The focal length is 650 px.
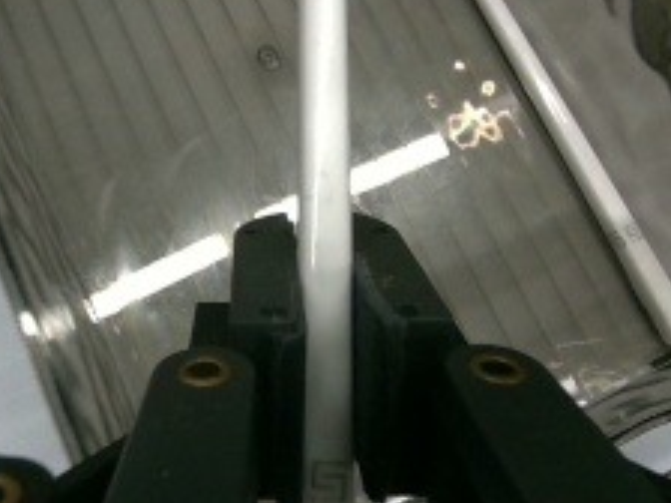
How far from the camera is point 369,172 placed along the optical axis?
0.624ft

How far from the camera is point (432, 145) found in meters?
0.195

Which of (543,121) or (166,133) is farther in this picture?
(543,121)

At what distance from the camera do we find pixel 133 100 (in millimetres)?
181

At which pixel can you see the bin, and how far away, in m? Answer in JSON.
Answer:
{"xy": [118, 133], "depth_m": 0.179}

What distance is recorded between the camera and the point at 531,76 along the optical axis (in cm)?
19.9

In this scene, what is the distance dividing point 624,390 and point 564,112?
8.1 centimetres

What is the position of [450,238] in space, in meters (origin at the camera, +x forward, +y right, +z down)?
(0.191, 0.032, -0.004)

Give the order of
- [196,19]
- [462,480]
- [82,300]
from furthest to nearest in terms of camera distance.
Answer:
[196,19] > [82,300] > [462,480]

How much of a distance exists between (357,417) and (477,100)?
5.36 inches

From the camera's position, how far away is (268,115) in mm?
188

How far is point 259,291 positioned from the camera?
0.086 meters

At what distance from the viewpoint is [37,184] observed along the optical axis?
0.172 meters

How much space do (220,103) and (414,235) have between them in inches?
2.68

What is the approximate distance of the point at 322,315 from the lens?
92 mm

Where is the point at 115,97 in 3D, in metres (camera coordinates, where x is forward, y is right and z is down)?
(0.181, -0.064, -0.045)

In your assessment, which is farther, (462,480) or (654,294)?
(654,294)

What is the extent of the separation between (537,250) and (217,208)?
9.3 centimetres
